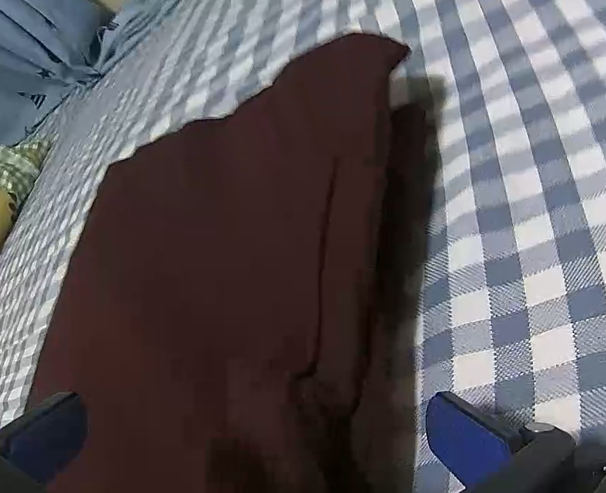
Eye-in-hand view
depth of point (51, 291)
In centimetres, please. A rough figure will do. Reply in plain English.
56 cm from the camera.
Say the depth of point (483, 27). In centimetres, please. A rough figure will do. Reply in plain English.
Roughly 30 cm.
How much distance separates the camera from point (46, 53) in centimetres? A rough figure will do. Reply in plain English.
Roughly 116 cm from the viewpoint.
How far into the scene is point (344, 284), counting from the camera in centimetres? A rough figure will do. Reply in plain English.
Approximately 19 cm.
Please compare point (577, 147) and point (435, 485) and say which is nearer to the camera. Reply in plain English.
Point (435, 485), it seems.
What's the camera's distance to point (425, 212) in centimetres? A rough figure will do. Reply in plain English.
Around 25 cm.
